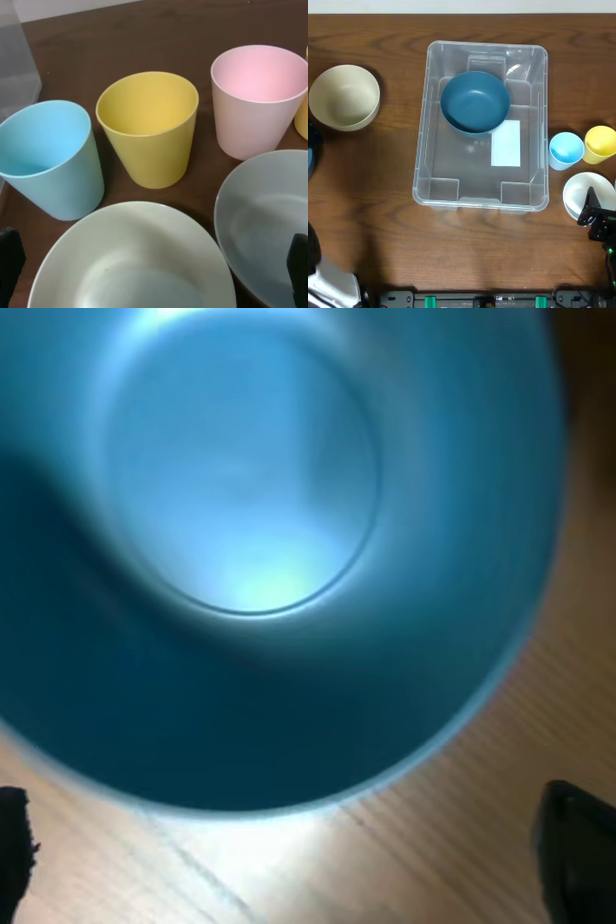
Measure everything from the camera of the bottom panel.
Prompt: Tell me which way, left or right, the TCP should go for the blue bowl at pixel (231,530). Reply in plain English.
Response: In the photo, the blue bowl at pixel (231,530) is found to the left of the gripper.

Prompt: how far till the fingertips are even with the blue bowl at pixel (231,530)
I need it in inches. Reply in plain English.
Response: The along-axis distance from the fingertips to the blue bowl at pixel (231,530) works out to 4.4in.

